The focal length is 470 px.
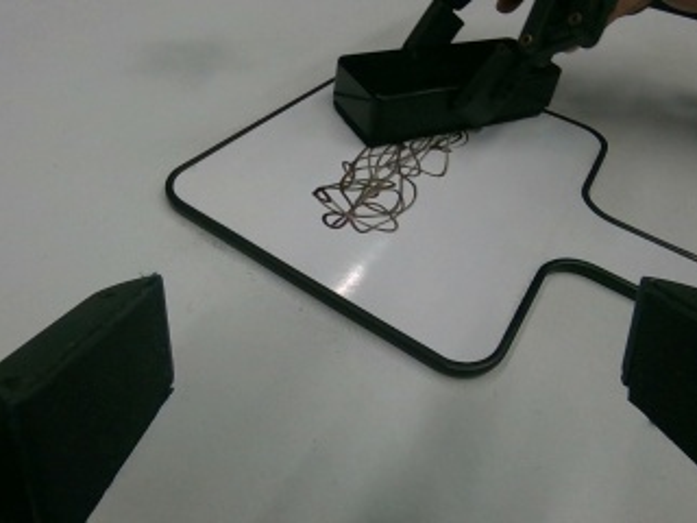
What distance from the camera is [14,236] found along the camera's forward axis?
18.9 centimetres

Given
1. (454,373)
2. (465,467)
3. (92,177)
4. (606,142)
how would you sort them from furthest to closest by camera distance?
(606,142) > (92,177) > (454,373) > (465,467)

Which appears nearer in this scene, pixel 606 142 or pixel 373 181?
pixel 373 181

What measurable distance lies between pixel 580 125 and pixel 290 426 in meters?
0.250

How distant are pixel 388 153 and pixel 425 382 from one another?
128mm

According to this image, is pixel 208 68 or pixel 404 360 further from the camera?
pixel 208 68

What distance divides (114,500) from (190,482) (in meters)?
0.020

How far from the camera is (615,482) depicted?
0.145 m

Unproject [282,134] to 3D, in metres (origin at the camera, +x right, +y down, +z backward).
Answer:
(-0.035, -0.067, -0.248)

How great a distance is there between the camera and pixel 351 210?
0.212 meters

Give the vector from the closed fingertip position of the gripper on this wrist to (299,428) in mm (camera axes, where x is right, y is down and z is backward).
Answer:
(-26, 44, -34)

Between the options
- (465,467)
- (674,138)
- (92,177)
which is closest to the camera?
(465,467)

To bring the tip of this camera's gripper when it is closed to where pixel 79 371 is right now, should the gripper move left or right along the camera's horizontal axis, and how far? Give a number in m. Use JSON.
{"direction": "left", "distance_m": 0.047}

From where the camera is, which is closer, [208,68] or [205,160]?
[205,160]

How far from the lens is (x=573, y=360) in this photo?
0.173 meters

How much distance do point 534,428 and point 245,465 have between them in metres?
0.093

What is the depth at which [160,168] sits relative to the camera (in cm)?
22.5

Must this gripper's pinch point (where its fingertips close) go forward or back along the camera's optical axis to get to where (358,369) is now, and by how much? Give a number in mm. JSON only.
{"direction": "forward", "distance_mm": 49}

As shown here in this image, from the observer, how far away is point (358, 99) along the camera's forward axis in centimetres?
24.2

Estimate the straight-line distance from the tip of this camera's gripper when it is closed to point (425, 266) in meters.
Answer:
0.083

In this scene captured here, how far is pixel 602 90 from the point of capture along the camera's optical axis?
1.081 ft

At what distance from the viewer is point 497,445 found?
0.488 feet

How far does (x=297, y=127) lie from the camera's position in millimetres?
254

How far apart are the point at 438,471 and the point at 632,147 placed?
0.787 ft

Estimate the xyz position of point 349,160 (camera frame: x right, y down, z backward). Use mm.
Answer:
(1, -51, -237)

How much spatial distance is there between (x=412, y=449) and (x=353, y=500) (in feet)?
0.078

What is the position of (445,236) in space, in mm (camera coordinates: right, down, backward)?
(43, -11, -207)
